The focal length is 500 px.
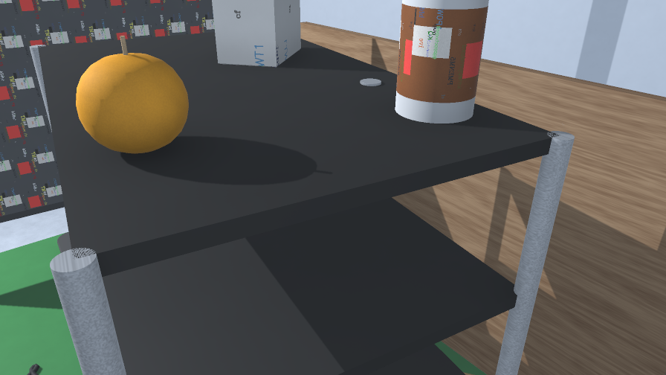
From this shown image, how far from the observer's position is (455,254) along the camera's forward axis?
1.430 feet

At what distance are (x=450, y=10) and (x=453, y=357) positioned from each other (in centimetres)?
52.1

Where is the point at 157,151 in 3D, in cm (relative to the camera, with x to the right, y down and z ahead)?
(-10.7, -2.2, 30.2)

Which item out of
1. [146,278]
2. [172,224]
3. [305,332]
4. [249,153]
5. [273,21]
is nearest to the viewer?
[172,224]

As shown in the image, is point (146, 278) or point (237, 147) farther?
point (146, 278)

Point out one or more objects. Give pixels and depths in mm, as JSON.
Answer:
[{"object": "coin", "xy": [370, 82], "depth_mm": 440}]

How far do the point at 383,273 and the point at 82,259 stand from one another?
0.843ft

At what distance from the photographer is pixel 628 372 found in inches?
29.76

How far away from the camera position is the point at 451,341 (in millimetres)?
1052

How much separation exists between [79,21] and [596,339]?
943mm

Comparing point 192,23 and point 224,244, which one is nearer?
point 224,244

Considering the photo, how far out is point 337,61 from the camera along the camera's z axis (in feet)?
1.71

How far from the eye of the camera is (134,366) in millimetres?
320

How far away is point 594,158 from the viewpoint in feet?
2.31

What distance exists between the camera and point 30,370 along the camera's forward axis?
2.153 feet

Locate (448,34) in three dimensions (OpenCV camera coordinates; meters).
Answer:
(0.075, -0.099, 0.323)

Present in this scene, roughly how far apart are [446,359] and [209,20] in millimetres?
680

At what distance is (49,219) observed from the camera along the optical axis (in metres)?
2.39
